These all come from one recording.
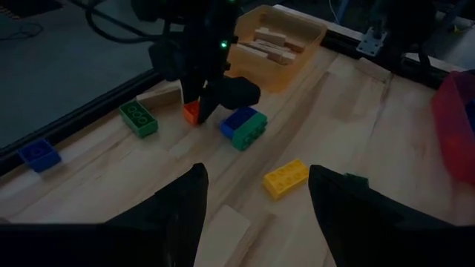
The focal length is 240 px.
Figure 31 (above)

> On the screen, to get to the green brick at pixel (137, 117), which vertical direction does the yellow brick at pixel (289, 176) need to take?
Up
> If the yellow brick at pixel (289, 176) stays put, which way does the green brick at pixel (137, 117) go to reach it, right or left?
Right
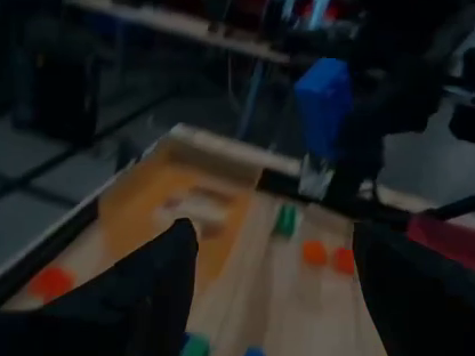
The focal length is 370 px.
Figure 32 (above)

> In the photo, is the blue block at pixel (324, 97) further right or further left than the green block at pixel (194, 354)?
Right
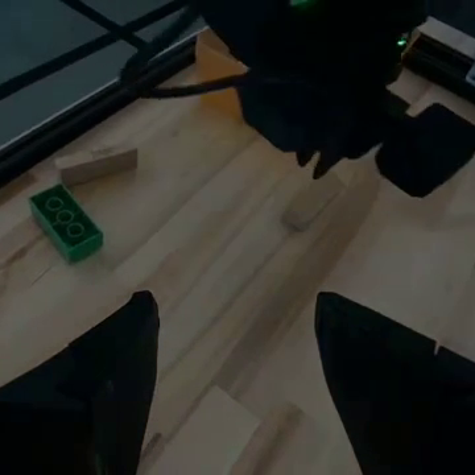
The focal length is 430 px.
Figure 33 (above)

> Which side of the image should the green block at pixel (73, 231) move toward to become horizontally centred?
Right
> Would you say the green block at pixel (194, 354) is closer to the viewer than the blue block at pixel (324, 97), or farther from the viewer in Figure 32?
Farther
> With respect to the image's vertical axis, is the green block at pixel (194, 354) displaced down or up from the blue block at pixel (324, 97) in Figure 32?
Down
